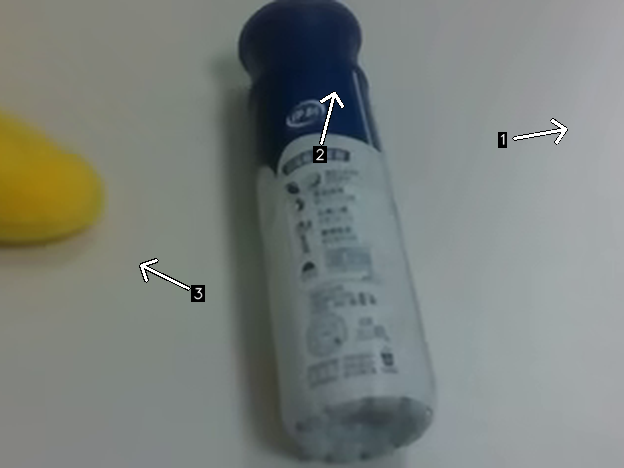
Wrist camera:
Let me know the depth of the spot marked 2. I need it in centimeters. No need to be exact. 42
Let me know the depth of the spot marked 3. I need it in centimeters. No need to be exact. 43
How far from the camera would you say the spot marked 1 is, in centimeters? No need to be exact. 48
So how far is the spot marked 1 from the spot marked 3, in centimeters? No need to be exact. 18
